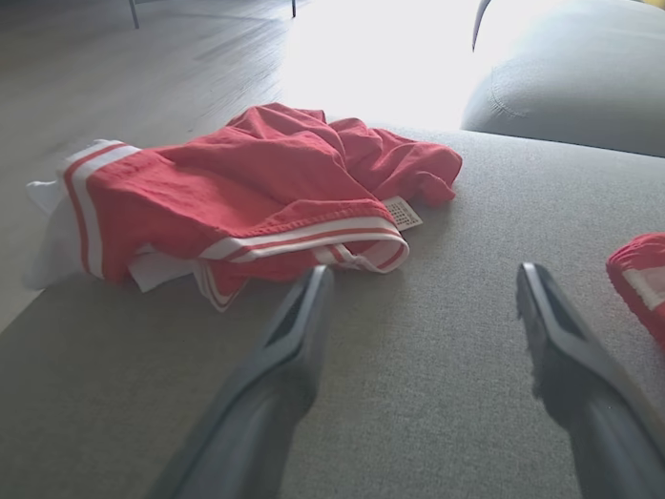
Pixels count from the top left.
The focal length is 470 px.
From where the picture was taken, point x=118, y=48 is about 1.81 meters away.
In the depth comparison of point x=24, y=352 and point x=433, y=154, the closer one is point x=24, y=352.
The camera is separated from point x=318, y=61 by 1.80 meters.
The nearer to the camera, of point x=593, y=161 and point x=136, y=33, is point x=593, y=161.
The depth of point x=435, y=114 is 1.44 meters.
